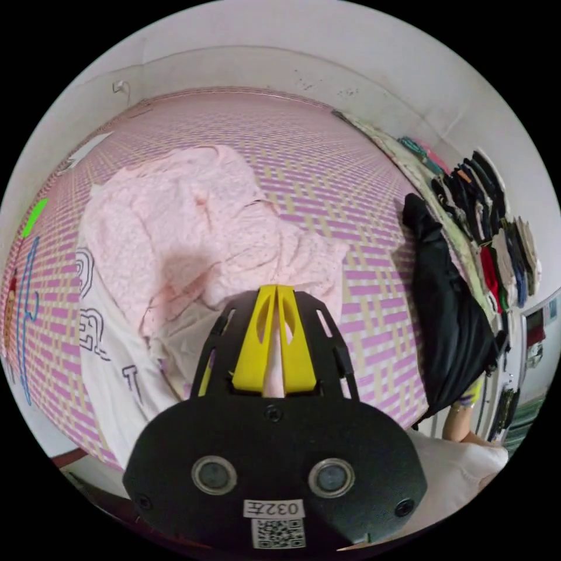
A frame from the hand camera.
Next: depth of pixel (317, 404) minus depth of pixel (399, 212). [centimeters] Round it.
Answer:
-34
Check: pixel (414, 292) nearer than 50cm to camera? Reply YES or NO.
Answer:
YES.
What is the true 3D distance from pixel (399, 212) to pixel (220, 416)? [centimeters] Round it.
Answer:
57
